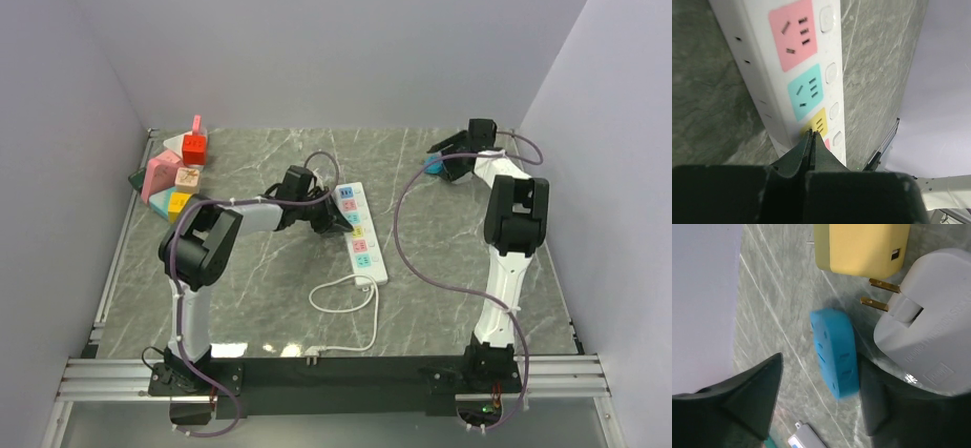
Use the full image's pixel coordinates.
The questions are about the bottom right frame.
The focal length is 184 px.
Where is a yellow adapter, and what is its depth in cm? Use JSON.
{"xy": [861, 247], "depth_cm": 8.6}
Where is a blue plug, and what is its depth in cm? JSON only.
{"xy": [834, 352], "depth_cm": 12.5}
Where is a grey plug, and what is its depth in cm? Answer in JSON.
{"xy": [933, 327], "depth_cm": 8.9}
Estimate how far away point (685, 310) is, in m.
0.253
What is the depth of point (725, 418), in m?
0.068
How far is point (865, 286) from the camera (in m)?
0.125
